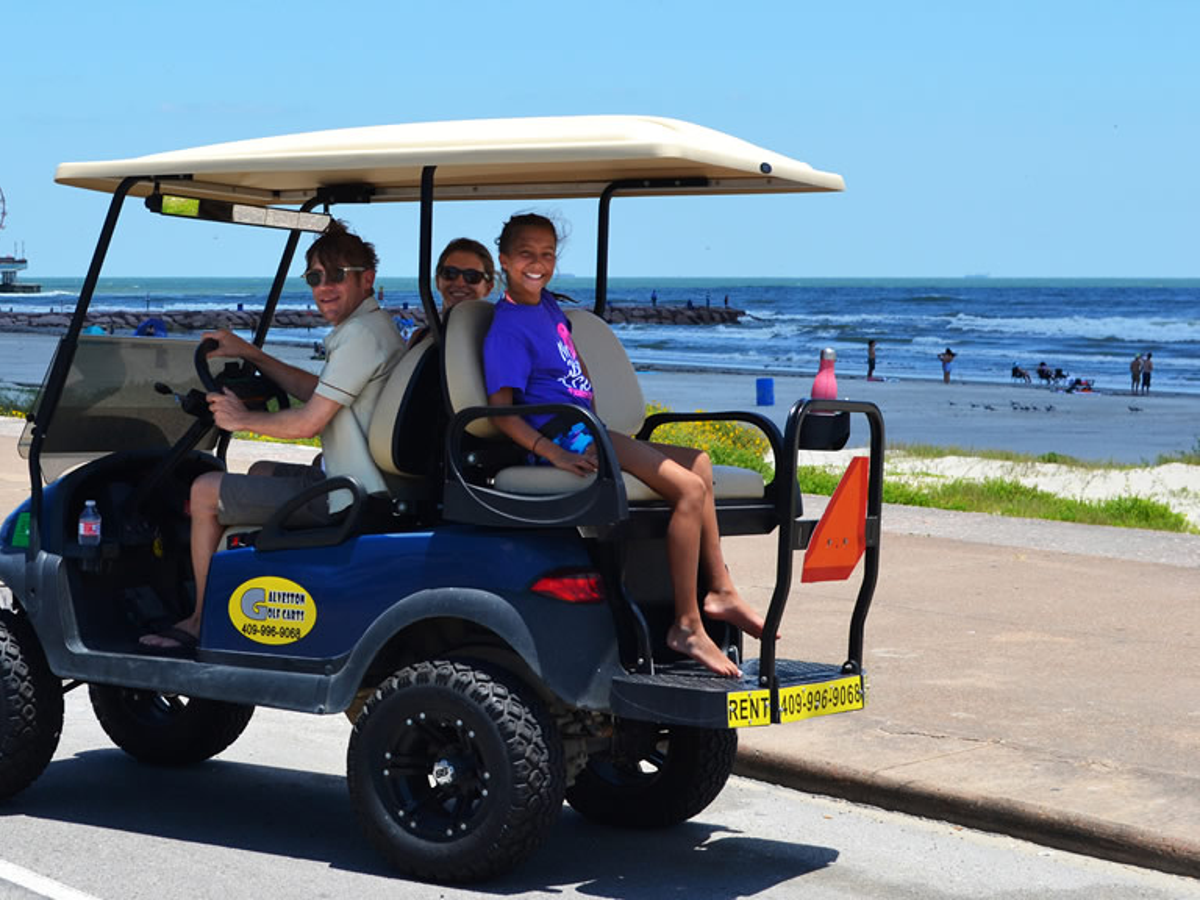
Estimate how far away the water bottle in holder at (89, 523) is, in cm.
602.7
